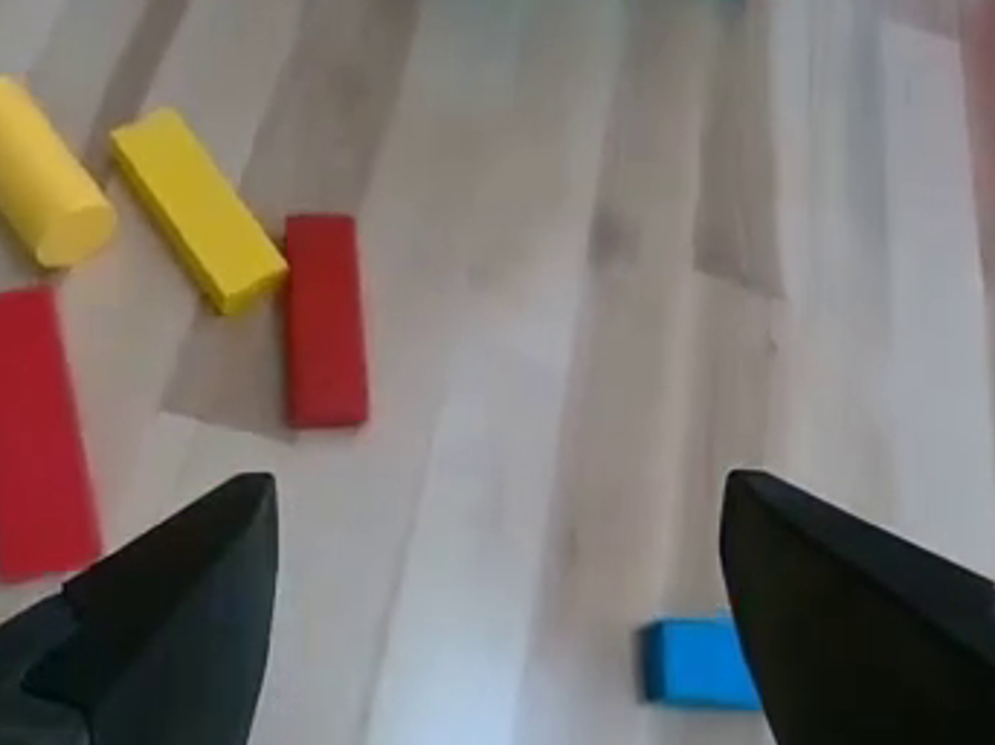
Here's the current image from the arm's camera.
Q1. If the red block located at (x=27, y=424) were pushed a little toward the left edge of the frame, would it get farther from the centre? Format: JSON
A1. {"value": "yes"}

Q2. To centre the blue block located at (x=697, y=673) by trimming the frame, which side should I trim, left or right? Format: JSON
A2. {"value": "left"}

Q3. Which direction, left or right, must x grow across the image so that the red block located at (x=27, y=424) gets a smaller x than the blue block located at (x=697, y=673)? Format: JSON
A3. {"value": "right"}

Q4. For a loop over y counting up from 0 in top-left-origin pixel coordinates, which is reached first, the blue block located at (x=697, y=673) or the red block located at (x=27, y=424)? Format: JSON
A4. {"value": "the red block"}

